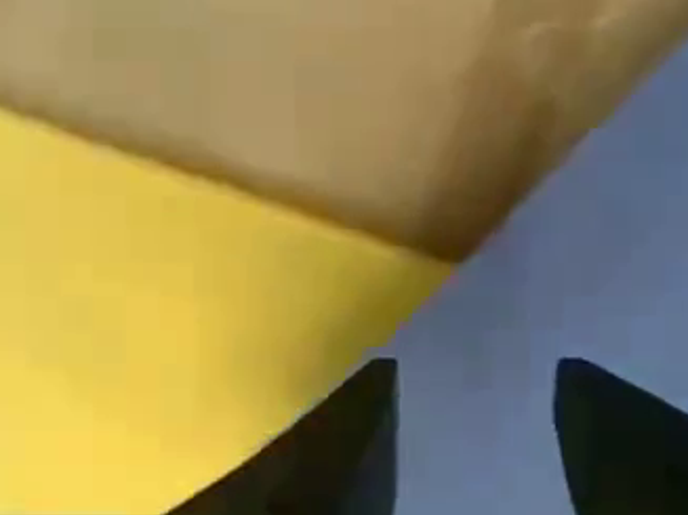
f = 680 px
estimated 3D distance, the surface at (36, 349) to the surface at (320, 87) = 0.080 m
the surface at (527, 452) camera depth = 0.142 m
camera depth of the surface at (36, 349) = 0.141 m
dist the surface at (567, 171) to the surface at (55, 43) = 0.083 m
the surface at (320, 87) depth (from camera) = 0.109 m
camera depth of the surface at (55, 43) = 0.109 m
